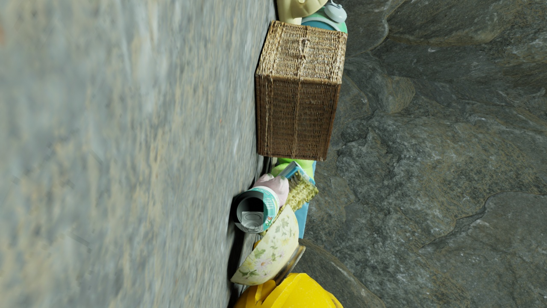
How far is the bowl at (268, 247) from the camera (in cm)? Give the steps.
Opposite edges: (291, 208), (234, 283)
True span across the line of sight ≈ 14.2 cm
Span in pixels = √((291 - 234)² + (283 - 208)²) = 94 px
Focal length ≈ 390 px
Distance from the camera = focal length · true span / span in pixels = 390 · 14.2 / 94 = 58.9 cm
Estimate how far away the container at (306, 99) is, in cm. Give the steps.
Opposite edges: (306, 25), (285, 157)
True span across the line of sight ≈ 20.3 cm
Span in pixels = √((306 - 285)² + (157 - 25)²) = 134 px
Distance from the camera = focal length · true span / span in pixels = 390 · 20.3 / 134 = 59.1 cm
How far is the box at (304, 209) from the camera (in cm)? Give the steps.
Opposite edges: (313, 161), (299, 238)
True span across the line of sight ≈ 22.4 cm
Span in pixels = √((313 - 299)² + (238 - 161)²) = 78 px
Distance from the camera = focal length · true span / span in pixels = 390 · 22.4 / 78 = 112.0 cm
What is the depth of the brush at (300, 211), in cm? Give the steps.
Opposite edges: (307, 160), (300, 238)
True span across the line of sight ≈ 13.9 cm
Span in pixels = √((307 - 300)² + (238 - 160)²) = 78 px
Distance from the camera = focal length · true span / span in pixels = 390 · 13.9 / 78 = 69.5 cm
